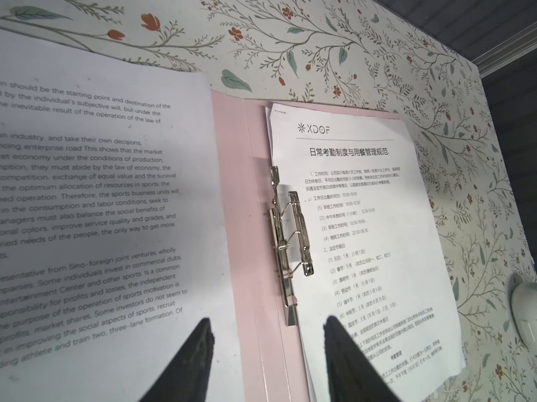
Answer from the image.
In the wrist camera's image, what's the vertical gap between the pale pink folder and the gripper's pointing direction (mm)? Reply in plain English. According to the wrist camera, the pale pink folder sits relative to the claw's center line at 111 millimetres down.
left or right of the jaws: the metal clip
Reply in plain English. The lateral correction needed for the metal clip is to the right.
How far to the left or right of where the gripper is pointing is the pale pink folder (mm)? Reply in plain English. The left-right offset of the pale pink folder with respect to the end effector is 7 millimetres to the right.
